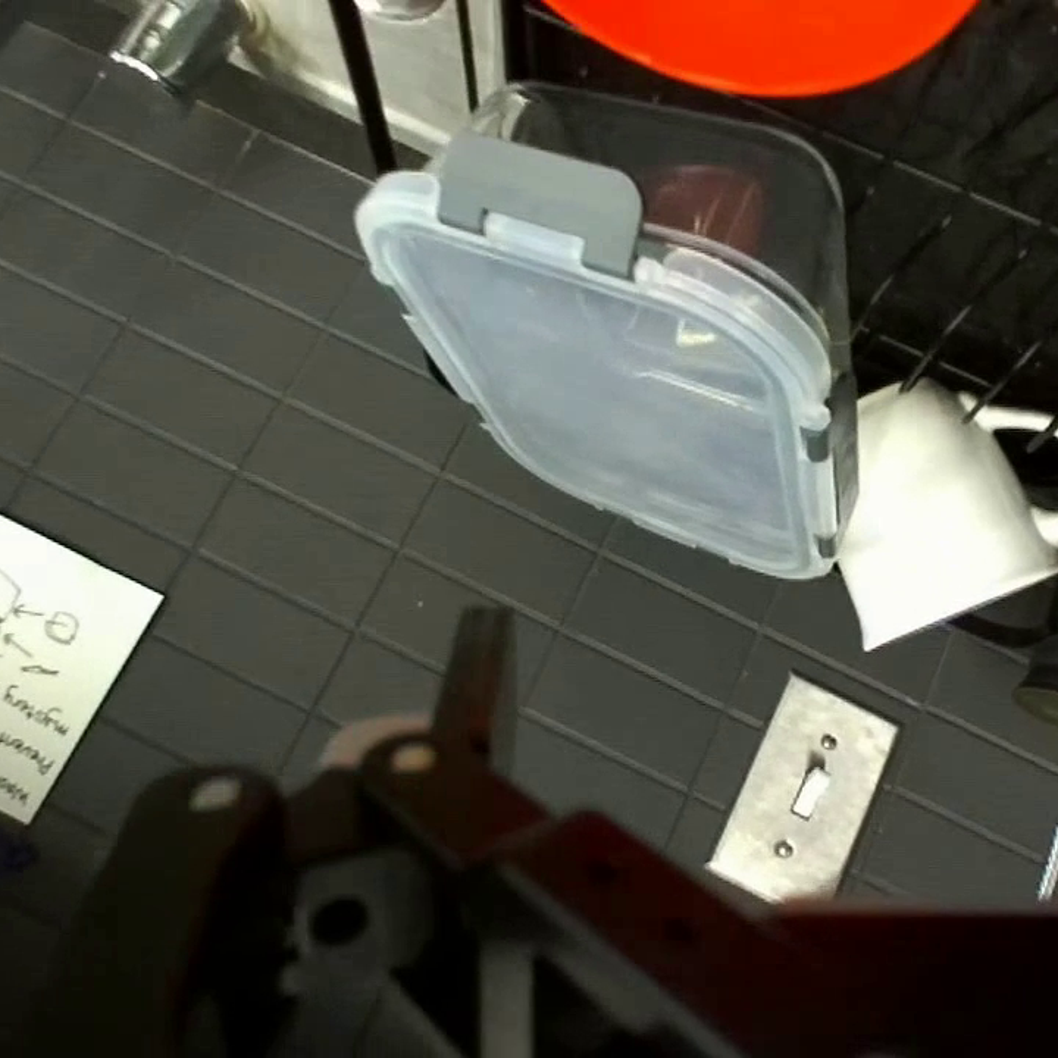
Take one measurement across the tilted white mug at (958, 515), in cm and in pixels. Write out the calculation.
Actual size: about 9.4 cm
Edges: (909, 390), (992, 603)
Apparent size = sqrt((992 - 909)^2 + (603 - 390)^2) = 229 px
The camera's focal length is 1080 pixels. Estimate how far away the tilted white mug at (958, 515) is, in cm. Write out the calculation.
Depth = focal length * actual size / apparent size = 1080 * 9.4 / 229 = 44.3 cm
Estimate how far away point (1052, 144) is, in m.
0.343
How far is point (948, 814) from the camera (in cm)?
57.1
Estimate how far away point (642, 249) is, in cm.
26.9
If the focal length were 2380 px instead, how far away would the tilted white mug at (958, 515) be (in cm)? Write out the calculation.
Depth = focal length * actual size / apparent size = 2380 * 9.4 / 229 = 97.7 cm
